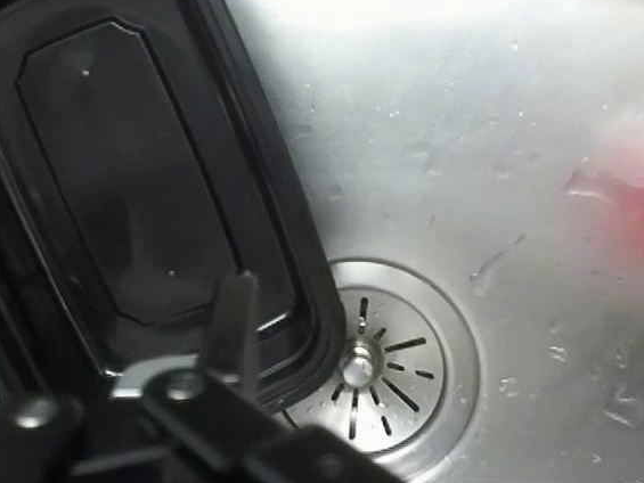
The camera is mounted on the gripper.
The depth at point (537, 307) is 36.8 centimetres.
The depth of the steel sink seen at (494, 65) is 34.6 centimetres.
From where the picture was taken, the black lunchbox seen at (96, 147) is about 36.7 centimetres away.
From the look of it, point (536, 428) is 38.2 centimetres from the camera.
The depth of point (506, 89) is 34.8 centimetres.
The actual distance between the steel sink seen at (494, 65) and the black lunchbox seen at (96, 147) is close to 17.5 centimetres.
